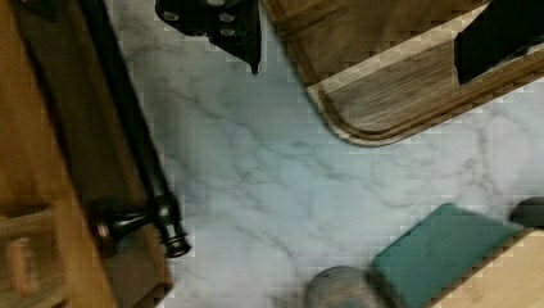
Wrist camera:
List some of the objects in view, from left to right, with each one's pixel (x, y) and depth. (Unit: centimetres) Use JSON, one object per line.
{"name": "wooden tray", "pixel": [31, 275], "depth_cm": 27.8}
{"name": "wooden drawer cabinet", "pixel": [63, 143], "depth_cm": 32.1}
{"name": "wooden tray", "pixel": [379, 72], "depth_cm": 40.6}
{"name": "green box", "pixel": [444, 247], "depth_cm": 34.5}
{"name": "wooden tray", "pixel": [511, 276], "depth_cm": 26.8}

